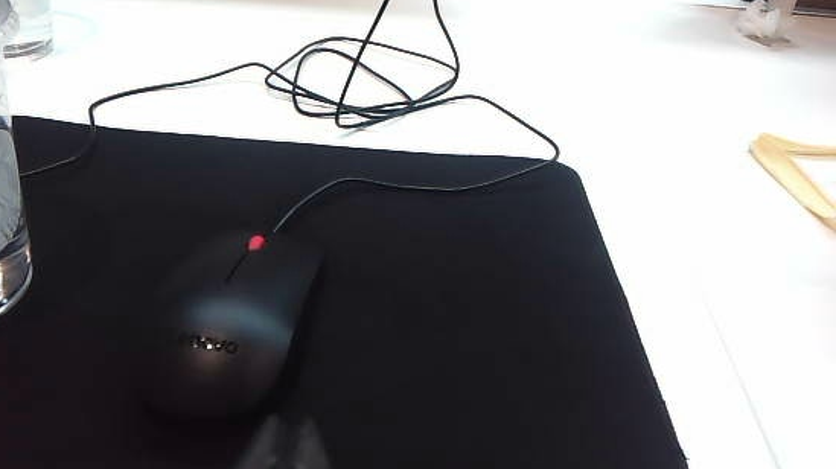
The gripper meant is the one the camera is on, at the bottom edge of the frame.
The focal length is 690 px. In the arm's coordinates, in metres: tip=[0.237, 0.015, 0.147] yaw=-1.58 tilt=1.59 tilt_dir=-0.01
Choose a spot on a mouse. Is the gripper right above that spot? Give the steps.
Mouse: at (218, 332)
Where the gripper would land: below the image
Gap right in the image ≈ -0.037 m
Gap up in the image ≈ 0.122 m
Image right, in the arm's axes = (cos(yaw), sin(yaw)) = (cos(-1.58), sin(-1.58)) = (-0.009, -1.000)
Image up, in the arm's axes = (-sin(yaw), cos(yaw)) = (1.000, -0.009)
Move = gap right × image right + gap up × image up = -0.037 × (-0.009, -1.000) + 0.122 × (1.000, -0.009) = (0.122, 0.036) m
New position = tip + move = (0.237, 0.015) + (0.122, 0.036) = (0.359, 0.051) m
Distance to move = √(0.122² + 0.036²) = 0.127 m
Lined up (within 0.02 m)? 0.127 ≥ 0.02, so no
